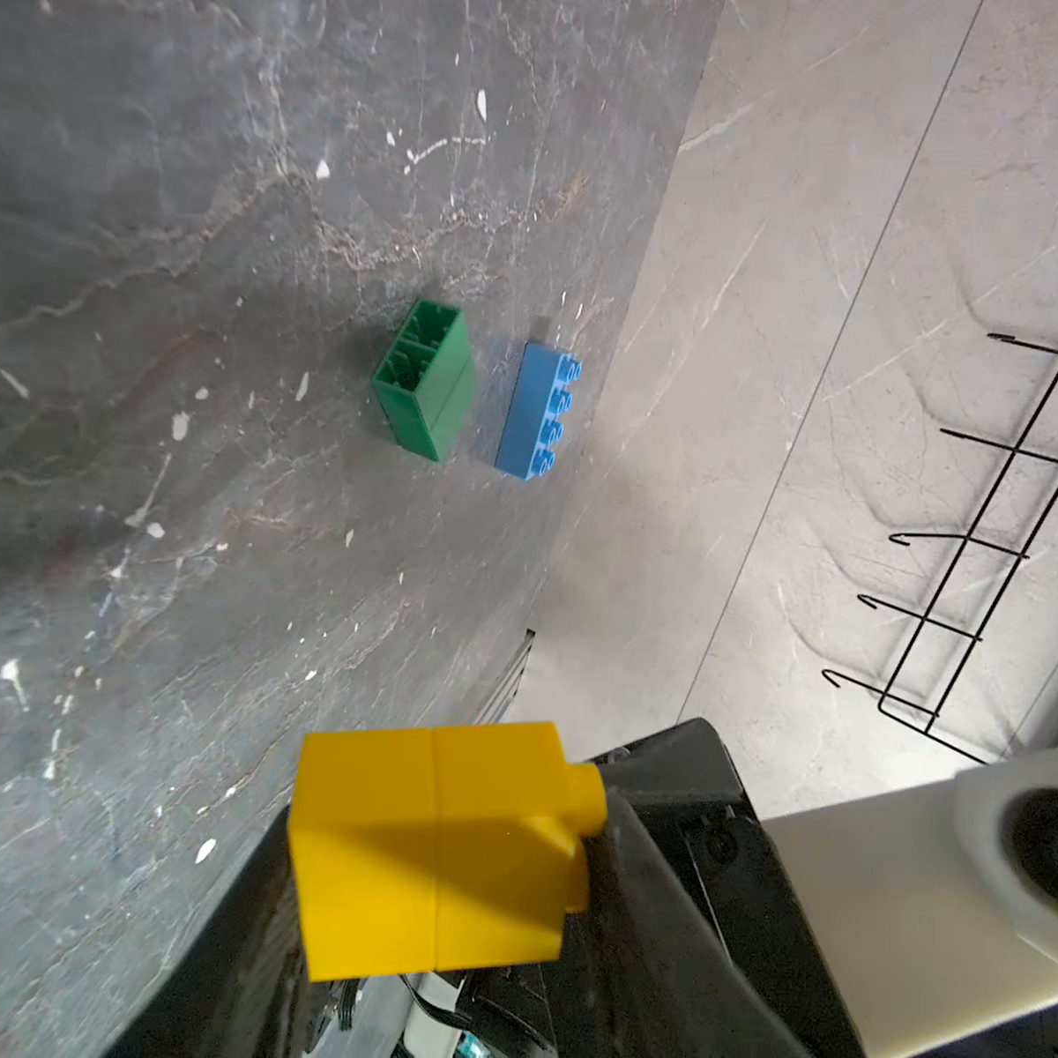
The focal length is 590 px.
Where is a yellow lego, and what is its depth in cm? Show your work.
Pixel: (436, 852)
Endpoints: (293, 859), (589, 836)
Size in pixels = √((589 − 293)² + (859 − 836)²) = 297 px
True size ≈ 4.1 cm
Depth = focal length × true size / size in pixels = 590 × 4.1 / 297 = 8.1 cm
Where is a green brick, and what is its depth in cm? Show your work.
Pixel: (425, 380)
Endpoints: (397, 443), (460, 311)
Size in pixels = √((460 − 397)² + (443 − 311)²) = 146 px
True size ≈ 4.3 cm
Depth = focal length × true size / size in pixels = 590 × 4.3 / 146 = 17.4 cm
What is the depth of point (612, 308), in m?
0.460
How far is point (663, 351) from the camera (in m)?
0.581
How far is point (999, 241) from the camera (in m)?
0.470
